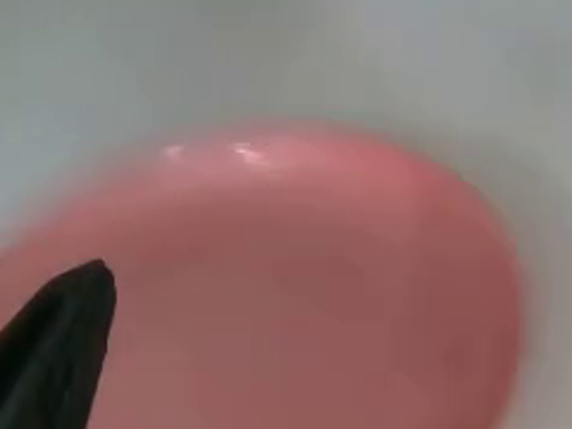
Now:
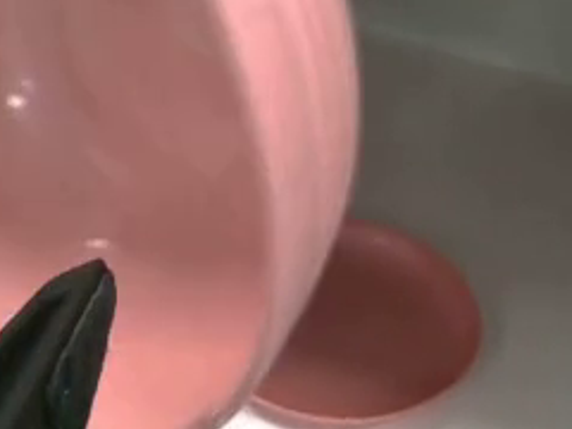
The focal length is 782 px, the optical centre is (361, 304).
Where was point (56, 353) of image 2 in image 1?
on the gripper
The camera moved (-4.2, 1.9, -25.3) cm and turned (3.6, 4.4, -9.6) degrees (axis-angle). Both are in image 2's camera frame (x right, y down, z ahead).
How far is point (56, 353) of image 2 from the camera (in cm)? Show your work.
Same point in image 1: it moves with the camera, so can't triangulate
Depth by eye ≈ 9.7 cm
